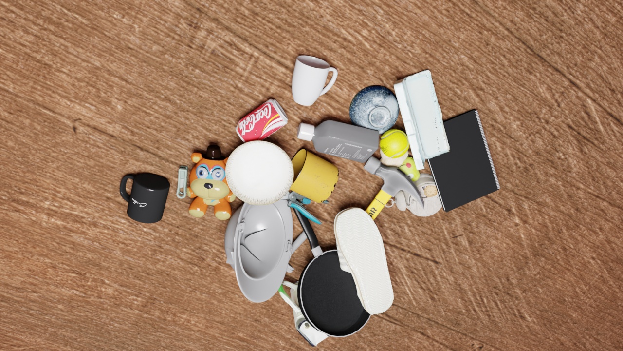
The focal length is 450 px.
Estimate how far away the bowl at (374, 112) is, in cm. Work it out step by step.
Endpoints: (349, 109), (399, 109)
True size ≈ 11.1 cm
Size in pixels = 399 − 349 = 50 px
Depth = focal length × true size / size in pixels = 450 × 11.1 / 50 = 99.9 cm
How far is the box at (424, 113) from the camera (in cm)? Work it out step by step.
Endpoints: (410, 75), (433, 157)
True size ≈ 18.9 cm
Size in pixels = √((433 − 410)² + (157 − 75)²) = 85 px
Depth = focal length × true size / size in pixels = 450 × 18.9 / 85 = 100.1 cm
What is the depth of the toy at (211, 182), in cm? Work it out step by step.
Endpoints: (210, 144), (203, 216)
True size ≈ 16.3 cm
Size in pixels = √((210 − 203)² + (216 − 144)²) = 72 px
Depth = focal length × true size / size in pixels = 450 × 16.3 / 72 = 101.9 cm
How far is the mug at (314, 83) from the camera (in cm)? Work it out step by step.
Endpoints: (309, 55), (309, 106)
True size ≈ 10.7 cm
Size in pixels = 106 − 55 = 51 px
Depth = focal length × true size / size in pixels = 450 × 10.7 / 51 = 94.4 cm
